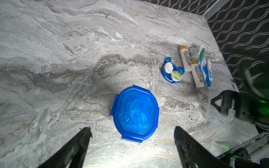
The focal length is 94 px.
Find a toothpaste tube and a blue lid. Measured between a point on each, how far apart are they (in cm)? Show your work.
Toothpaste tube: pixel (209, 71), depth ≈ 48.1 cm
Blue lid: pixel (135, 112), depth ≈ 15.9 cm
Difference across the image ≈ 40.2 cm
Depth difference = 48.1 - 15.9 = 32.2 cm
Distance = √(difference across the image² + depth difference²) = √(40.2² + 32.2²) = 51.5 cm
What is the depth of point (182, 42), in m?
0.503
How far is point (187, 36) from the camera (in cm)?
53.6
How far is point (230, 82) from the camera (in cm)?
52.6
